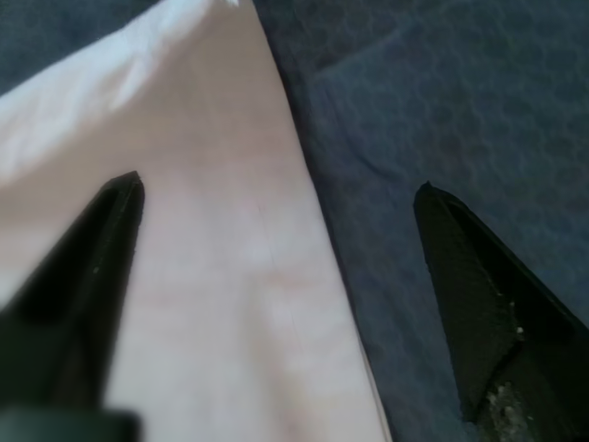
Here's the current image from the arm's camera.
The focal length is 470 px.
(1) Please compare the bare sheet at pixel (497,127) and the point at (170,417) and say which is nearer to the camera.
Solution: The bare sheet at pixel (497,127).
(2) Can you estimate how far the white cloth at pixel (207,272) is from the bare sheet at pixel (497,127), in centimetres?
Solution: About 10.4cm.
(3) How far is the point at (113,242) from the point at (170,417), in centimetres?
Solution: About 11.8cm.
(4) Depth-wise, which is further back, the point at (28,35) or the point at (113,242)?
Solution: The point at (28,35).
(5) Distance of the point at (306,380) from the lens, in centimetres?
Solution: About 16.9cm.
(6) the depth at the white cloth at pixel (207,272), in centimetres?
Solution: About 16.7cm.
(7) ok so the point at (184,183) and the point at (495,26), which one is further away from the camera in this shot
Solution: The point at (184,183).
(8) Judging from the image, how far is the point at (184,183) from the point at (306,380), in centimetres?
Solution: About 8.3cm.
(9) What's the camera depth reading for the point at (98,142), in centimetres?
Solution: About 16.0cm.
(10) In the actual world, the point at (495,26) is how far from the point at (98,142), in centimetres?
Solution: About 13.1cm.
